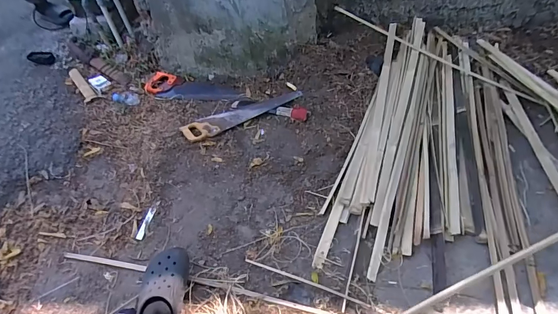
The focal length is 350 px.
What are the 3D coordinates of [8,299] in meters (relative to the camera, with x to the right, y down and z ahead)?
(-0.763, 0.404, 0.992)

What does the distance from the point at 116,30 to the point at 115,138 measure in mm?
632

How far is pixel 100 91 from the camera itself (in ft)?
5.09

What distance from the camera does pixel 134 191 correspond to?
124.3cm

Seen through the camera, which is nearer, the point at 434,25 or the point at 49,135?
the point at 49,135

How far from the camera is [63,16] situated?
1.99m

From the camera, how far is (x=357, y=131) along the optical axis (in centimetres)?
137.0

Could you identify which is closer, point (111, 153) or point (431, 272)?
point (431, 272)

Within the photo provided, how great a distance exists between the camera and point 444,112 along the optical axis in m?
1.32

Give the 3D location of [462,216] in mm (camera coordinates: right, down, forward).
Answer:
(557, 179, 1045)

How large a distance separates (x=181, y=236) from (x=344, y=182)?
0.57 metres

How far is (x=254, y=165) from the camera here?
129.3cm

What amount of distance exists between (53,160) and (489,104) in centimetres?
171.4

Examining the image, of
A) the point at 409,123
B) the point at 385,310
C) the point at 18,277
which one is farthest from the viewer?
the point at 409,123

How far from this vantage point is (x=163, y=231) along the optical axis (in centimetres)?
112.6

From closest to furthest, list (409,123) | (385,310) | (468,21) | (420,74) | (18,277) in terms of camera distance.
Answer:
(385,310)
(18,277)
(409,123)
(420,74)
(468,21)

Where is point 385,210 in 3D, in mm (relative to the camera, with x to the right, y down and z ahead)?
(331, 168, 1074)

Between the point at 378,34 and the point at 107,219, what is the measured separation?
142.0 centimetres

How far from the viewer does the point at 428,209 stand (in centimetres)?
105.5

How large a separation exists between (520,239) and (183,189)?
3.543ft

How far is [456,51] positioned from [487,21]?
14.52 inches

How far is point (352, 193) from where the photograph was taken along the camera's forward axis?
1138 mm

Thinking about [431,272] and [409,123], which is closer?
[431,272]
